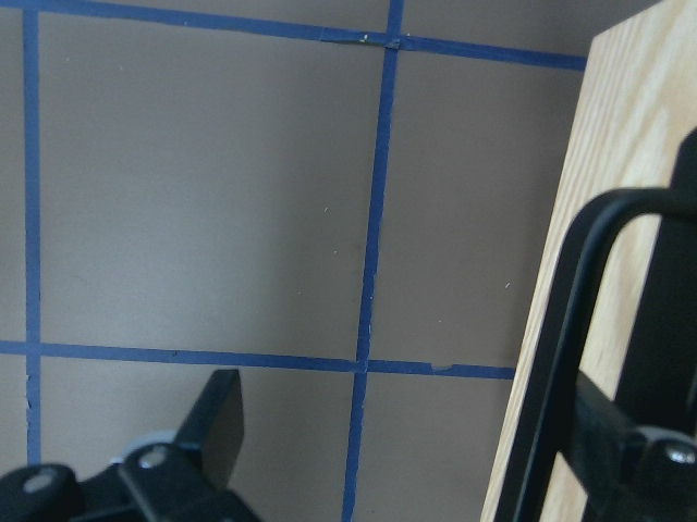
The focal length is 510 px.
Where along the depth axis is the handle seen at column 561, row 327, counting from the camera in m? Answer in a sentence.
The range from the camera to the handle seen at column 561, row 327 is 0.123 m.
How far does the camera sit from the spot at column 197, row 502 in m? Answer in a sentence.
Relative to the camera, the spot at column 197, row 502 sits at a depth of 0.081 m.
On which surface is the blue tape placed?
The blue tape is on the flat grey surface.
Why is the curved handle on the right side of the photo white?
The handle is black, not white.
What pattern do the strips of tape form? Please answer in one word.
Grid
